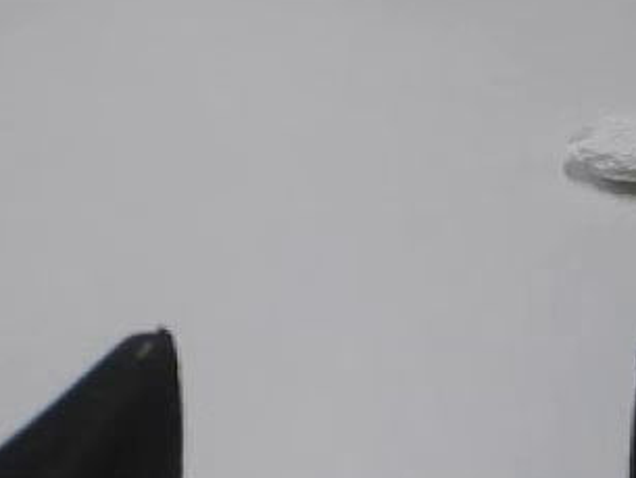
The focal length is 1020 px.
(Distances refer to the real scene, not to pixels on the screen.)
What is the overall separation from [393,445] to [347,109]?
0.566 ft

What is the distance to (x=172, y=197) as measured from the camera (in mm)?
455

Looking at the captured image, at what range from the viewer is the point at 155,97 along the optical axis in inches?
19.48

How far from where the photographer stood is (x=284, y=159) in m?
0.466

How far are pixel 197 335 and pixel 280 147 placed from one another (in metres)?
0.103

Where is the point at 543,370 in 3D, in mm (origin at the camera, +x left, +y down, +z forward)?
(-87, 50, 396)

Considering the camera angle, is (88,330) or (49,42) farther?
(49,42)

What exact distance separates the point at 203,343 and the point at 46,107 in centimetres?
15.6

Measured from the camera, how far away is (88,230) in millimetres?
446

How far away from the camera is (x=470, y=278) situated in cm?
42.3

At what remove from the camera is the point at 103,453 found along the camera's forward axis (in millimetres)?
96

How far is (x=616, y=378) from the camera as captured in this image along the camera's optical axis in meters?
0.392

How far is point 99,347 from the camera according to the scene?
0.411m

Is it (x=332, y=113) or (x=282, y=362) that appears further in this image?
(x=332, y=113)

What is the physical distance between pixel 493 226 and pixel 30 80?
235mm

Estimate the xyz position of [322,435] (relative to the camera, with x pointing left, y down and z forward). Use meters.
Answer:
(-0.002, 0.071, 0.384)

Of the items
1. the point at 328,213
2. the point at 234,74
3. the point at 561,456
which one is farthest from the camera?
the point at 234,74

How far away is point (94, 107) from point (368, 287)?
0.543 feet

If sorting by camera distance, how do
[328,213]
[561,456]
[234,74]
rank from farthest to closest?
[234,74]
[328,213]
[561,456]

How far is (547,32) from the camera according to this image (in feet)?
1.691

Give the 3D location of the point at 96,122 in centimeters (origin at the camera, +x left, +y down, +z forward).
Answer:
(10.3, -5.5, 48.5)

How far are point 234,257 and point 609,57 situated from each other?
218 mm

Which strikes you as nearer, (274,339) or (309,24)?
(274,339)
